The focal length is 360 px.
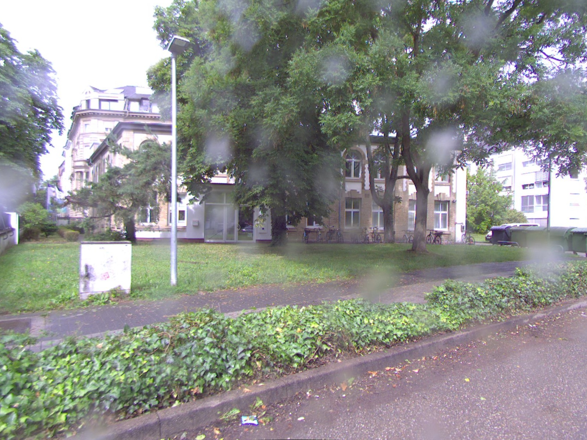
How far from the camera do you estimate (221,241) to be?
21781 millimetres

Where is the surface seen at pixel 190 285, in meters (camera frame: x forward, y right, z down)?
(7.31, -2.07, 1.27)

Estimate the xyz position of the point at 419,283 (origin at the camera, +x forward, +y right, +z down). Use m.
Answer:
(8.08, 2.85, 1.37)

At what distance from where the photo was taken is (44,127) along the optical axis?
28.8 metres

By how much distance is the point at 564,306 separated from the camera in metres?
6.25

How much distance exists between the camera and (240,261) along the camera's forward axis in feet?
36.6

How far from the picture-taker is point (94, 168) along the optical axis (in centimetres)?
3814

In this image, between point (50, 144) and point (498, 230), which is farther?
point (50, 144)

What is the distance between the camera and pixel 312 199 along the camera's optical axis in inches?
573

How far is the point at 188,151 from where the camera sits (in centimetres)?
1785

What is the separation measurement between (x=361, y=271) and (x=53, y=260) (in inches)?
357

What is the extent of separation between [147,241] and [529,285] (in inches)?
762

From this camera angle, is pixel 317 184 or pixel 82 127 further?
pixel 82 127

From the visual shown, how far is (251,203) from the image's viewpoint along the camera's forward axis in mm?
12833

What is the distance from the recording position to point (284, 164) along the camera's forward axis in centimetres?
1243

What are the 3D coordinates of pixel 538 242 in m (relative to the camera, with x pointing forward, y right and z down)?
(19.74, 13.53, 1.20)

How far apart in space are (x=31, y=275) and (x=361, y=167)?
22.7 m

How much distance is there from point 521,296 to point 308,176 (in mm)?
8836

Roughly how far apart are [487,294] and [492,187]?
41815mm

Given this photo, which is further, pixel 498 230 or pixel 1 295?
pixel 498 230

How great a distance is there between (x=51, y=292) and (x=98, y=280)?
3.48ft

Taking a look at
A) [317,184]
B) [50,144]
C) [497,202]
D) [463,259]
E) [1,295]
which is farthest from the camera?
[497,202]

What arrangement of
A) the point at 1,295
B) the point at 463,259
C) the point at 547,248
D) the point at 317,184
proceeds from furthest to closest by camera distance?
the point at 547,248
the point at 317,184
the point at 463,259
the point at 1,295
